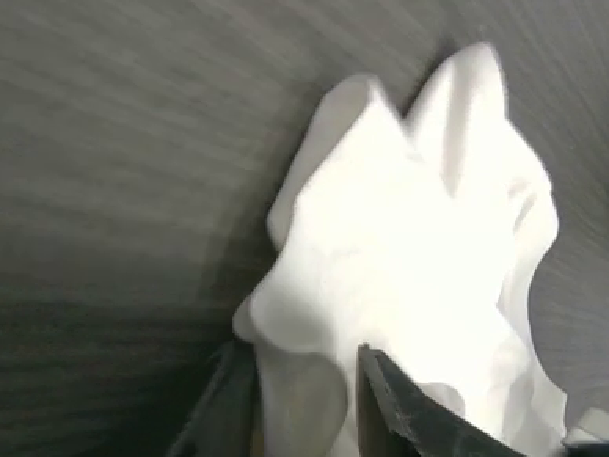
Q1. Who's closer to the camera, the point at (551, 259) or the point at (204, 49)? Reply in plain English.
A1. Of the point at (551, 259) and the point at (204, 49), the one in front from the camera's view is the point at (204, 49).

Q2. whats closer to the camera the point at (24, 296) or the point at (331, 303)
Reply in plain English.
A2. Depth-wise, of the point at (24, 296) and the point at (331, 303), the nearer is the point at (24, 296).

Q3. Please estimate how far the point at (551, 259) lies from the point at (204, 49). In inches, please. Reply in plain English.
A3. From the point at (551, 259) to the point at (204, 49) it is 11.4 inches.

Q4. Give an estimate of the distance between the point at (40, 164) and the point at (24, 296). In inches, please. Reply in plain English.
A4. The real-world distance between the point at (40, 164) and the point at (24, 296) is approximately 0.9 inches.

